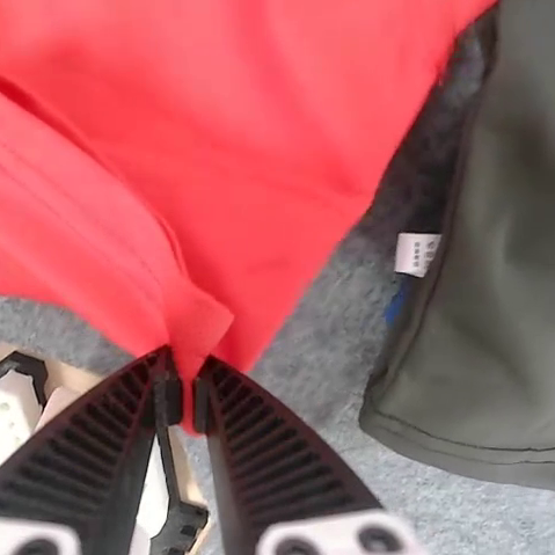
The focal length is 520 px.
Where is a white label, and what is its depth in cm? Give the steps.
Position in the image: (415, 248)
Edges: (414, 275), (419, 233)
Apparent size = √((419 − 414)² + (275 − 233)²) = 42 px
Physical size ≈ 1.4 cm
Depth = focal length × physical size / apparent size = 520 × 1.4 / 42 = 17.3 cm
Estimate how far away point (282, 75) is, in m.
0.156
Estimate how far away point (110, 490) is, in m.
0.087
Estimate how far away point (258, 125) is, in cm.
16.3
